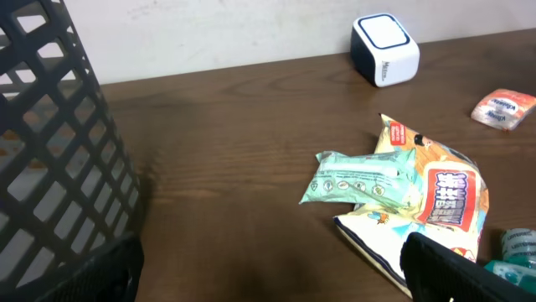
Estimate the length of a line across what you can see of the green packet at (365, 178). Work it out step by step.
Physical size ≈ 10.2 cm
Opposite edges: (313, 178), (413, 178)
Size in pixels = 413 - 313 = 100 px
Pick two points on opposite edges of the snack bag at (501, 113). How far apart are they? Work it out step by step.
Physical size ≈ 5.6 cm
Opposite edges: (498, 128), (508, 90)
Size in pixels = sqrt((508 - 498)^2 + (128 - 90)^2) = 39 px
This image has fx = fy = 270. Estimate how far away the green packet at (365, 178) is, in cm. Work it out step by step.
Depth = focal length * physical size / size in pixels = 270 * 10.2 / 100 = 27.5 cm
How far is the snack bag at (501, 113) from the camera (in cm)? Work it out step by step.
Depth = focal length * physical size / size in pixels = 270 * 5.6 / 39 = 38.8 cm
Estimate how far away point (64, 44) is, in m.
0.188
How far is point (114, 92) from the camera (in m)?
0.566
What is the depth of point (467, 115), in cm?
41.6
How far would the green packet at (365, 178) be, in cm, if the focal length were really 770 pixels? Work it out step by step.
Depth = focal length * physical size / size in pixels = 770 * 10.2 / 100 = 78.5 cm
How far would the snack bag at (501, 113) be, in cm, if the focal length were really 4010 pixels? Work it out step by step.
Depth = focal length * physical size / size in pixels = 4010 * 5.6 / 39 = 575.8 cm
